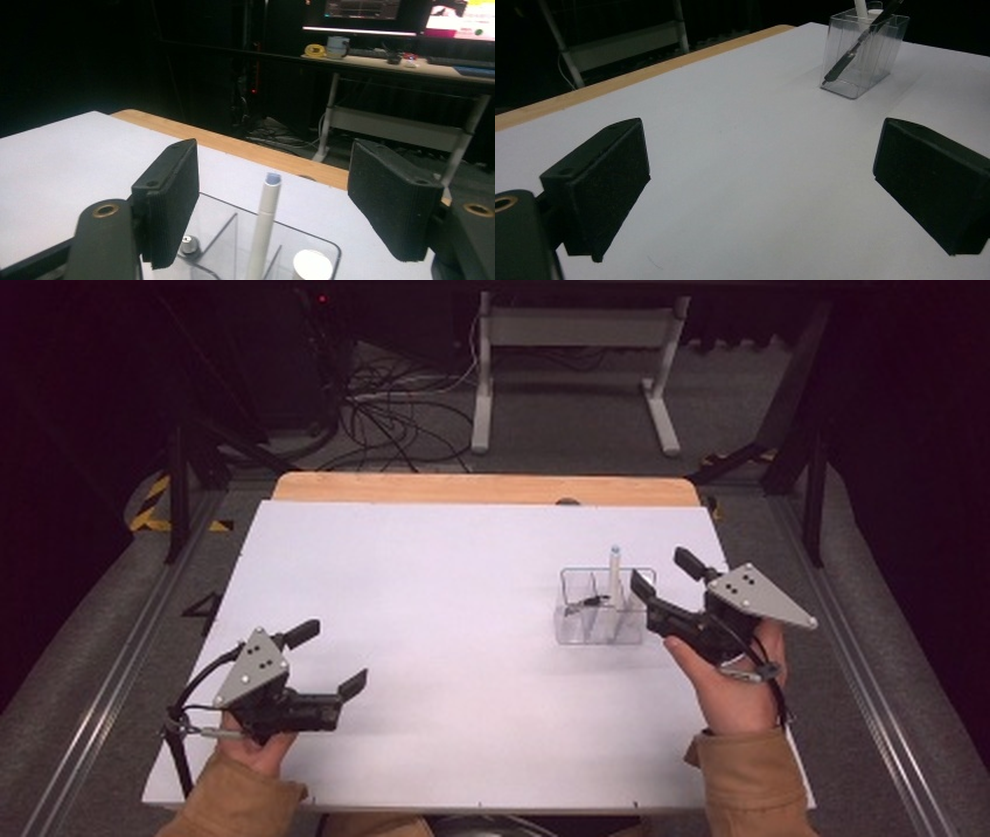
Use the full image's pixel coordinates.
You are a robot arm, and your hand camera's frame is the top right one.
Is pixel column 565, row 172 in front of the black pen at pixel column 860, row 42, as seen from the camera?
a. No b. Yes
b. Yes
What distance is pixel column 620, row 100 from the camera at?
a. 27 inches b. 15 inches
b. 15 inches
How far would I have to move to get from pixel column 710, row 168 to the black pen at pixel column 860, row 42 in a straight line?
a. 9 inches b. 3 inches c. 1 inch d. 5 inches
a. 9 inches
